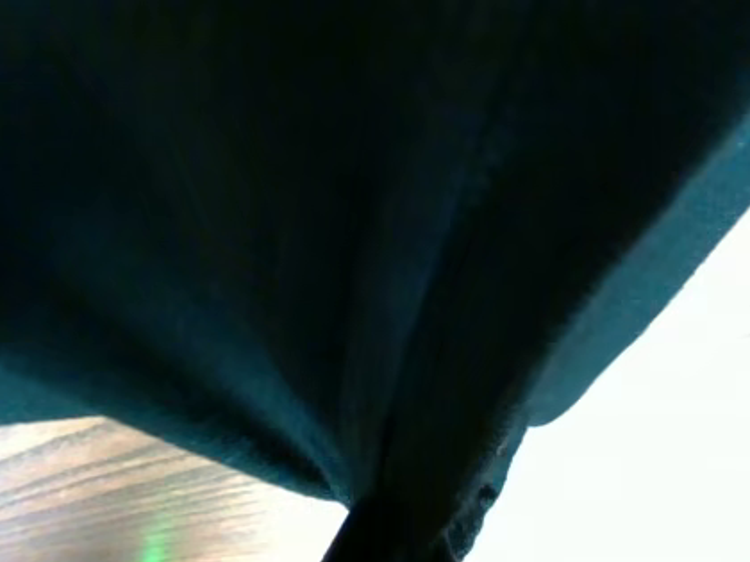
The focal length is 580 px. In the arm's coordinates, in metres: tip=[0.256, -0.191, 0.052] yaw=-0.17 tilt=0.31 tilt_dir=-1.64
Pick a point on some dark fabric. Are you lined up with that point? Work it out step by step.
Dark fabric: pixel (295, 231)
Where the gripper would land: (385, 314)
Error right in the picture ~ -0.019 m
Error up in the picture ~ 0.016 m
Picture right, in the arm's axes = (cos(yaw), sin(yaw)) = (cos(-0.17), sin(-0.17)) = (0.986, -0.169)
Picture up, in the arm's axes = (-sin(yaw), cos(yaw)) = (0.169, 0.986)
Move = error right * picture right + error up * picture up = -0.019 * (0.986, -0.169) + 0.016 * (0.169, 0.986) = (-0.016, 0.019) m
New position = tip + move = (0.256, -0.191) + (-0.016, 0.019) = (0.240, -0.172) m
Length of the move = sqrt((-0.016)**2 + 0.019**2) = 0.025 m
Lined up (within 0.02 m)? 0.025 >= 0.02, so no
